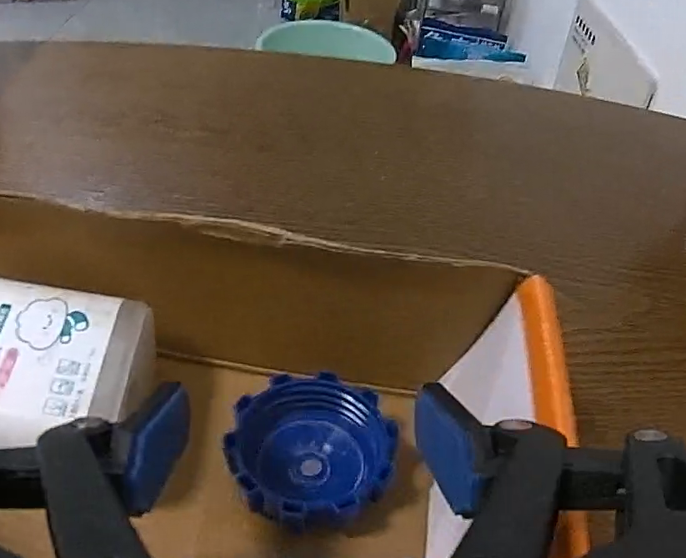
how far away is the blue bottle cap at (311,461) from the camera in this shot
I'd say 19.5 centimeters.
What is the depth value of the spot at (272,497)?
It's 17.8 centimeters away.
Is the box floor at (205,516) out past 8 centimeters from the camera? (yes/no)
Yes.
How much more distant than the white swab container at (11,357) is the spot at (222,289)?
Approximately 3.1 centimeters.
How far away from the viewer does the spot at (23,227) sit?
The camera is 18.6 centimeters from the spot at (23,227).
